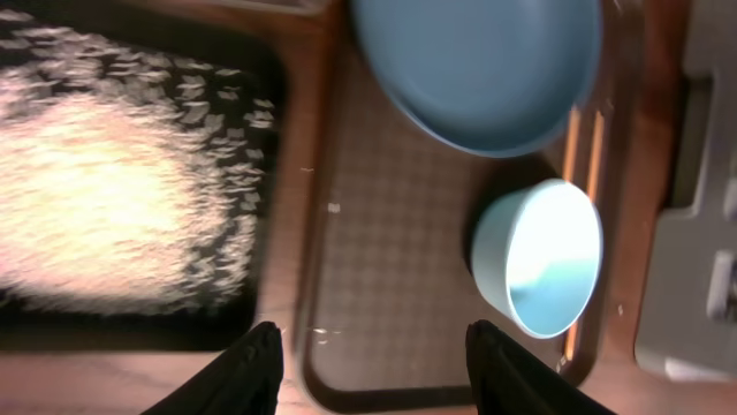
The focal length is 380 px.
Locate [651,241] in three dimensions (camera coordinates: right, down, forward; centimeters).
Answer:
(30.5, 3.6, 40.3)

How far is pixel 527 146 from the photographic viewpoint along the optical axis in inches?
10.73

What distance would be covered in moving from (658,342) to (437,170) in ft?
1.009

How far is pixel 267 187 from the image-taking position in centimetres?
25.9

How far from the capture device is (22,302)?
21.5cm

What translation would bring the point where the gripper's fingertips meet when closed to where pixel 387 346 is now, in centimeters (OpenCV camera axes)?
(1.4, 7.7, 20.4)

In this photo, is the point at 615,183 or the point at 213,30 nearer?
the point at 213,30

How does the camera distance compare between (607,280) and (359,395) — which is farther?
(607,280)

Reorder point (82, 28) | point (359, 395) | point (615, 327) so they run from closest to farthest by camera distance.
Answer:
point (82, 28), point (359, 395), point (615, 327)

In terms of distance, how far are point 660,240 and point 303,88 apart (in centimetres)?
39.9

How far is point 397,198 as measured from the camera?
0.293m

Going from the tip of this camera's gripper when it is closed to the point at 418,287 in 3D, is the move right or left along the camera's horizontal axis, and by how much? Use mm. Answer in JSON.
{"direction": "right", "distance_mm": 40}

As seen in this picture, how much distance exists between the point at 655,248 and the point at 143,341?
482 mm

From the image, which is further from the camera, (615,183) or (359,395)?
(615,183)

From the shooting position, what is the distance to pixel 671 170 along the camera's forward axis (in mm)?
407

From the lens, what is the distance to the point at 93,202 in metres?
0.223

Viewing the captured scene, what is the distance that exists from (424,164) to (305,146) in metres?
0.095

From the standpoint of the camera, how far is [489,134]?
294 mm

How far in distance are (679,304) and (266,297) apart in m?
0.400

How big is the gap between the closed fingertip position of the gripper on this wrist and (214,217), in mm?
186

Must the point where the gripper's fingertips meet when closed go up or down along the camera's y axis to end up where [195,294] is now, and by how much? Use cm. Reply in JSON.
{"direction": "down", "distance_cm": 2.3}

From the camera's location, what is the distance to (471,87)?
0.307 m

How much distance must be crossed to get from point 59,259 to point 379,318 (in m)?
0.214

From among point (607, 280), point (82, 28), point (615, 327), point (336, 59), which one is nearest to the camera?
point (82, 28)

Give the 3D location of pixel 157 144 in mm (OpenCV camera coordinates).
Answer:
(-134, -40, 233)

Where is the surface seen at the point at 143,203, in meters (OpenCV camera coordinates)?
(-0.143, -0.003, 0.233)

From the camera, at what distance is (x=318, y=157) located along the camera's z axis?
27.2 centimetres
